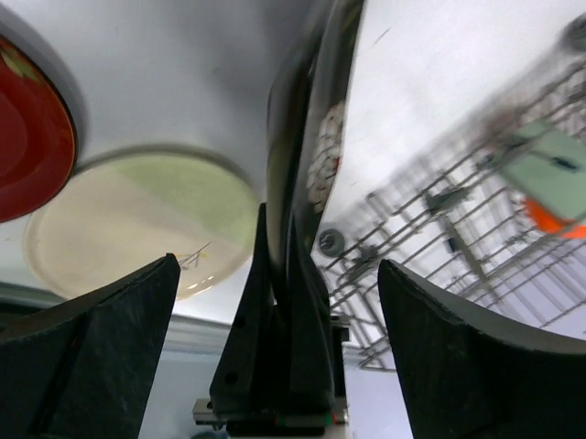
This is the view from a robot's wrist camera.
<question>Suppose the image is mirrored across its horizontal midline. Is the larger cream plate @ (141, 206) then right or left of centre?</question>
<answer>left</answer>
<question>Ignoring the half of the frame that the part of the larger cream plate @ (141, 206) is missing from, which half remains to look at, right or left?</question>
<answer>left</answer>
